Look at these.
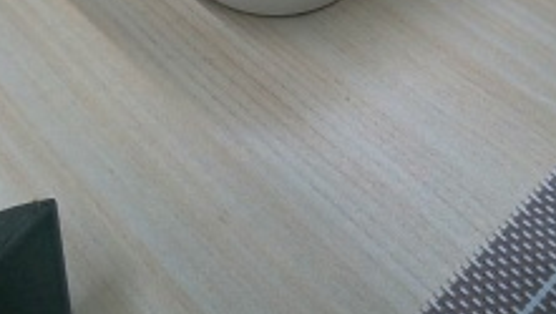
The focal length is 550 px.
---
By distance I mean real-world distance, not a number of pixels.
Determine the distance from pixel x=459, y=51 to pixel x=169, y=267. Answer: About 8.0 cm
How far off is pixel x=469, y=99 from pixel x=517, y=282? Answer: About 4.1 cm
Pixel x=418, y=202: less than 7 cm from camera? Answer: No
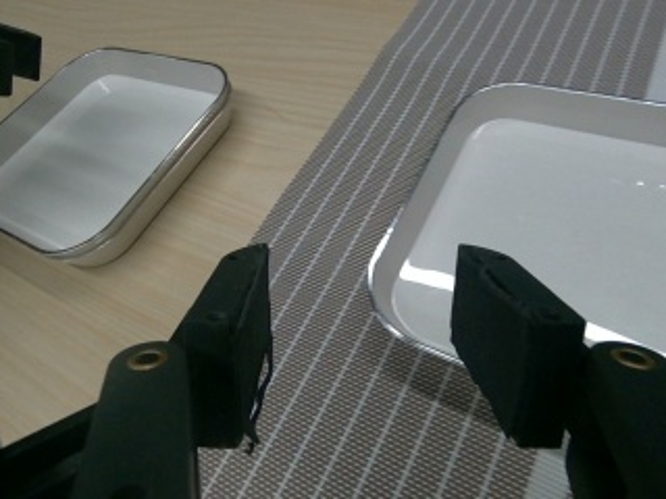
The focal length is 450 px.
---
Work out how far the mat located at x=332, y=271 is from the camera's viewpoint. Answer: About 21.3 cm
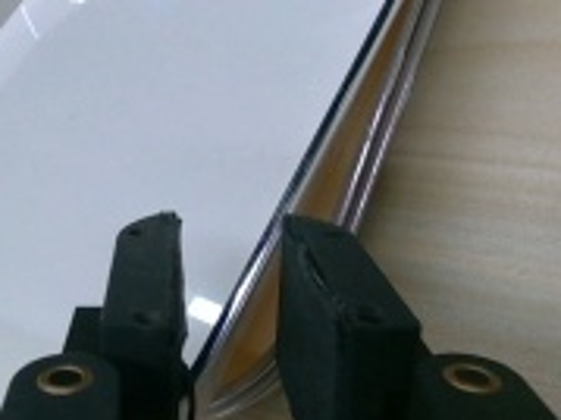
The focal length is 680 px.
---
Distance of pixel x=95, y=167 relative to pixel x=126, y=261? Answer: About 10.2 cm
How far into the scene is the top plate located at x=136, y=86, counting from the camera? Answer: About 19.3 cm
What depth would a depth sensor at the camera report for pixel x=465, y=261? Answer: About 13.9 cm
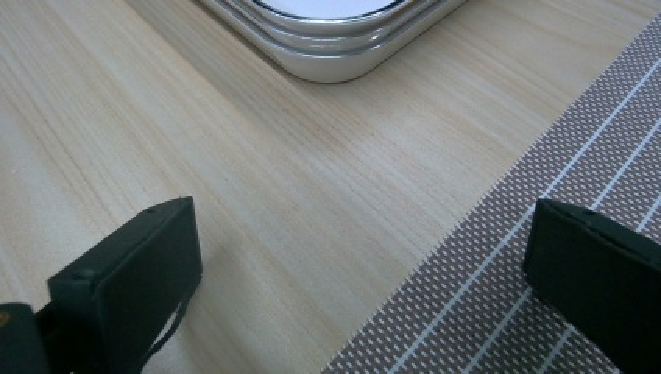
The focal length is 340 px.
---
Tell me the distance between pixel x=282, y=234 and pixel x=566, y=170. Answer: About 9.5 cm
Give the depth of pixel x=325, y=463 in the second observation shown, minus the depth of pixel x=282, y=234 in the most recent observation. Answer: 6.6 cm
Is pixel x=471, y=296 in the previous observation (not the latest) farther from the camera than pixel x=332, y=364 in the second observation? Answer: No
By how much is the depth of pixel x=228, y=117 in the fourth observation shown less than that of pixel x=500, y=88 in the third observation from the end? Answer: 11.1 cm
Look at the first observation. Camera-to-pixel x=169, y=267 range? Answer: About 10.0 cm
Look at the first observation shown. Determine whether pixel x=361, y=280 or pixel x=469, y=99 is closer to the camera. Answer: Pixel x=361, y=280
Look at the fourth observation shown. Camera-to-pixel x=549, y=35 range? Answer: About 14.2 cm
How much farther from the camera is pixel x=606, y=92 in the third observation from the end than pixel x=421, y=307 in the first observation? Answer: 14.3 cm
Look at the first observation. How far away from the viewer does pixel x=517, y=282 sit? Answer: About 9.8 cm
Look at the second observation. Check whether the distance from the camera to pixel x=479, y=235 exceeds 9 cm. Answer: Yes
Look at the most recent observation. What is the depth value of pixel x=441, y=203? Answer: About 10.6 cm
